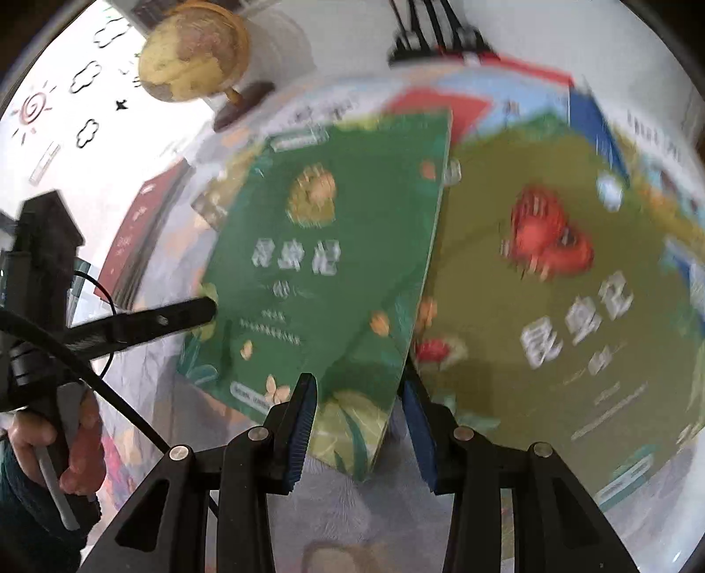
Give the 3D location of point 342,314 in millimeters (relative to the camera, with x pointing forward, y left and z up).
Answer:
(141, 6, -2)

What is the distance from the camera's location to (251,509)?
4.8cm

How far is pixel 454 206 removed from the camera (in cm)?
14.4

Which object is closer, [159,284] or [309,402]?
[309,402]

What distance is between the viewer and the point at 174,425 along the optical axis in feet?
0.601

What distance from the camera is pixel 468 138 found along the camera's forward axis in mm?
155

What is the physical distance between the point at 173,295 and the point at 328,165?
0.636ft

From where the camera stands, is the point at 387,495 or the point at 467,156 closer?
the point at 387,495

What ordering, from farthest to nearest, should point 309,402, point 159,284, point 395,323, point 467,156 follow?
point 159,284
point 467,156
point 395,323
point 309,402

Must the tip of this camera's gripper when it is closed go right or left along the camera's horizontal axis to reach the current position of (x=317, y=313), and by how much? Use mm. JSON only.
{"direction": "left", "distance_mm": 22}

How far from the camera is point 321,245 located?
158mm

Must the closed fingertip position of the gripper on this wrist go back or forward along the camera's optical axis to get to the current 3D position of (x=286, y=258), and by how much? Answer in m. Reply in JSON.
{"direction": "forward", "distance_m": 0.038}

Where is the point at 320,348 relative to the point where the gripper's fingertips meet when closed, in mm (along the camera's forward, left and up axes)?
(13, 19, 16)

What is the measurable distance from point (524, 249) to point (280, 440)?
145 mm

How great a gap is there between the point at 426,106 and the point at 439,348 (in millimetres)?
202

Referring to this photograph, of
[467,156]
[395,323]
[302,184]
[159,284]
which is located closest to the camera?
[395,323]

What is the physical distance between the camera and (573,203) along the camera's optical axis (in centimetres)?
11.5

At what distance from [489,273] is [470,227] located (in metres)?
0.030

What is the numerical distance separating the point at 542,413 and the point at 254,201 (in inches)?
9.48

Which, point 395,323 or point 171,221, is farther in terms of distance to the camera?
point 171,221

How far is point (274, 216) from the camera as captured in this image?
0.182 meters

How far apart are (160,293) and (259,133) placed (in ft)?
0.742

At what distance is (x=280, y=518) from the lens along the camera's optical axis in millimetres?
131

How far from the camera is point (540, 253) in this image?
12.0cm

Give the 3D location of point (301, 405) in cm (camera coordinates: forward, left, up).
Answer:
(9.3, 1.9, -3.4)

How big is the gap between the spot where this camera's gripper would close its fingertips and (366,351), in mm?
18

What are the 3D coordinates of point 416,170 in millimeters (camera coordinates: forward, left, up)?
(143, -37, 84)
